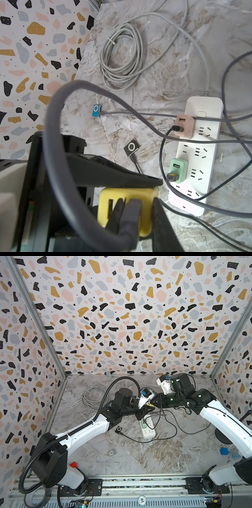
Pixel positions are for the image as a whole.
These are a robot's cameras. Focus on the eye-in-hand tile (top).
Operator: how much do i slide the jaws over and up or down so they're lined up on the yellow charger seen at <125, 194>
Roughly is fine.
Robot: Needs 1 cm left and 0 cm up to point at the yellow charger seen at <125, 194>.
Operator: Is the white power strip seen at <199, 157> leftwards compared to the claw? Answer yes or no.
Robot: no
Operator: 40 cm forward along the gripper axis — would that still leave it short of the white power strip seen at <199, 157>? Answer yes or no.
Robot: no
